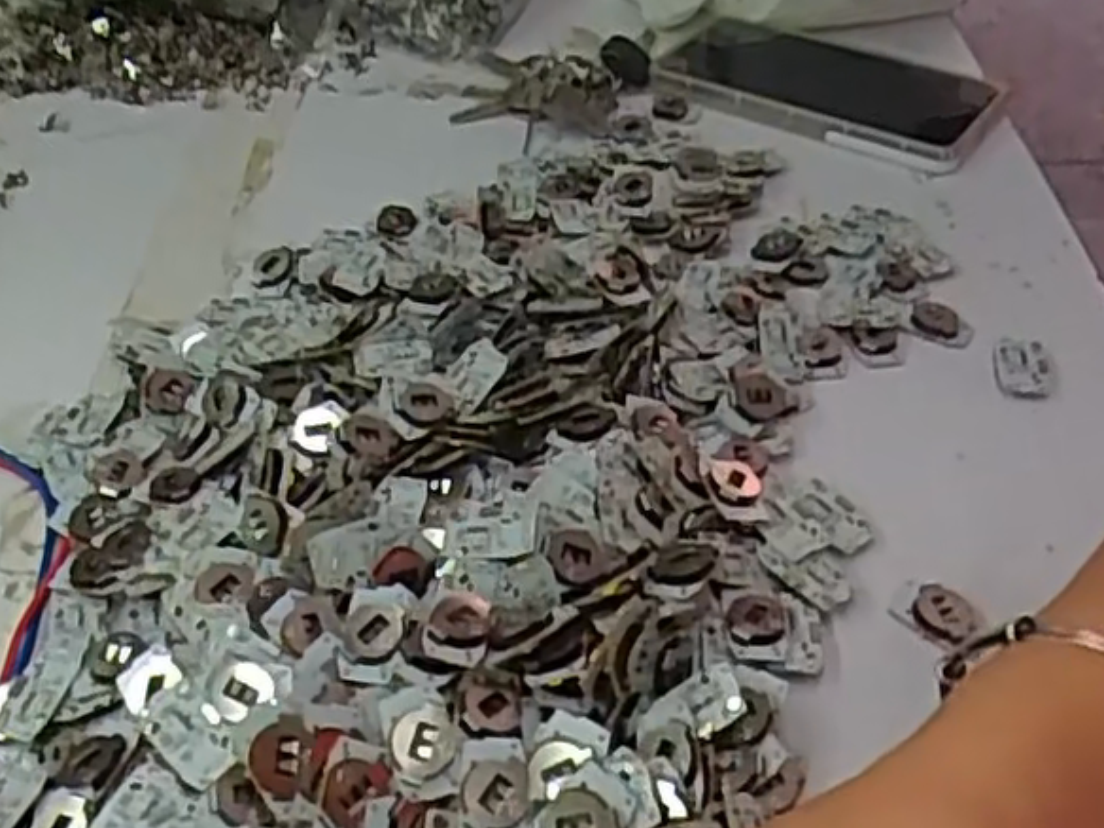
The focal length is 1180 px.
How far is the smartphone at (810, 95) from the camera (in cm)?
60.5
